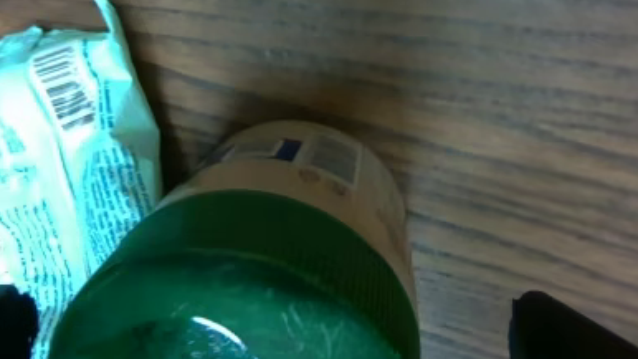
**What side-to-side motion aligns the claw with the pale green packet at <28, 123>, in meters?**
About 0.074m left.

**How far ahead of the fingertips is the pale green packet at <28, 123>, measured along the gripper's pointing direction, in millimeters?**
Estimated 68mm.

